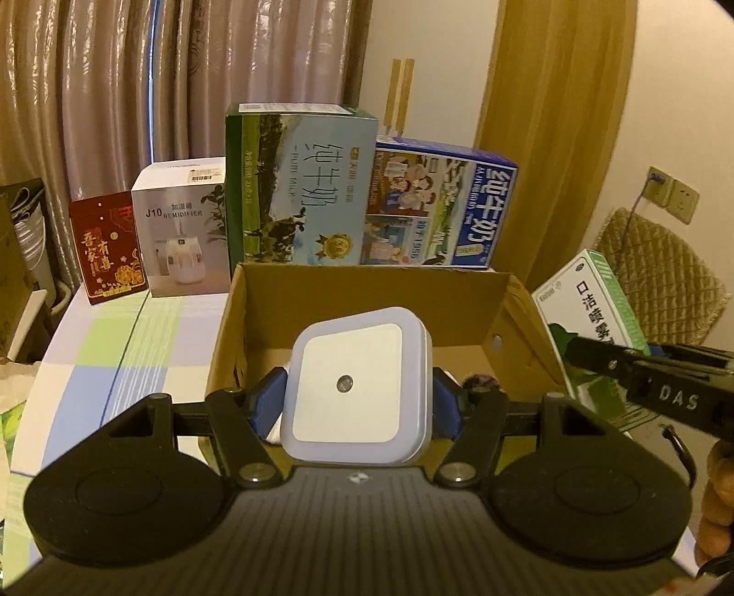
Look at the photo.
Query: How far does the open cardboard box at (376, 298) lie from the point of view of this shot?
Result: It's about 40.1 cm away.
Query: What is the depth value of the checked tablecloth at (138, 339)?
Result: Looks like 40.1 cm.
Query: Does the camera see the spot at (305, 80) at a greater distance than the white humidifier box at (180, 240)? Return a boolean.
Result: true
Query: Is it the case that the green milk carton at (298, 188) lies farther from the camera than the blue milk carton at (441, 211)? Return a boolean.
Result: false
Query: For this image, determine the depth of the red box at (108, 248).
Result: I'd estimate 40.5 cm.
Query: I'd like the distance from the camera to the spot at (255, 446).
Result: 6.9 cm or so.
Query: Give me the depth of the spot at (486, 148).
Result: I'd say 62.3 cm.
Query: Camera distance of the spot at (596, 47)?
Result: 51.7 cm, roughly.
